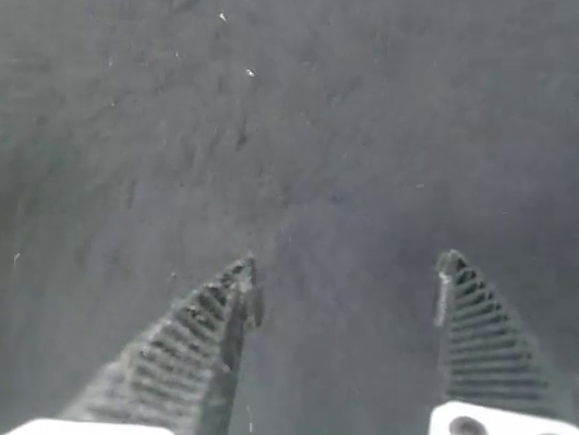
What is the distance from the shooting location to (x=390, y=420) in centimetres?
20.2

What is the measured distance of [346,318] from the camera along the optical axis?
201mm

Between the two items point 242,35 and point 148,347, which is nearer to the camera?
point 148,347

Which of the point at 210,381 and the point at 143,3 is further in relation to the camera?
the point at 143,3

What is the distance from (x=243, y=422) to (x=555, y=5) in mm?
208

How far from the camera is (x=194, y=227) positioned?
7.87 inches

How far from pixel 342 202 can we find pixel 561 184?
8.7 centimetres

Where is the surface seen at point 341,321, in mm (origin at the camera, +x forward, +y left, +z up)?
(201, -21, -42)

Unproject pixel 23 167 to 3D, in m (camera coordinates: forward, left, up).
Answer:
(0.200, 0.105, 0.020)

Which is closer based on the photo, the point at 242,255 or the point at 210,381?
the point at 210,381

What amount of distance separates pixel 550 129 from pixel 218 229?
0.14m

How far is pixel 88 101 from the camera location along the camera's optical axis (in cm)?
19.8

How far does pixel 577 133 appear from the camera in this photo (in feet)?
0.64

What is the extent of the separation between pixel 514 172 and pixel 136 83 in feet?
0.51

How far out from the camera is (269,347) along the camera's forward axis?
0.663 ft

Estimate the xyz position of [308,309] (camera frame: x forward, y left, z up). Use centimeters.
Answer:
(20.1, -0.8, -3.7)

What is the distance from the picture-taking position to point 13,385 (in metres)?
0.20

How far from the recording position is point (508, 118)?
0.637 feet

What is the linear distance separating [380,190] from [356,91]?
4.1 cm

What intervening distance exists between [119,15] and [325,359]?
15.9 cm

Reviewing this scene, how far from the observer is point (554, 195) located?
0.20 metres
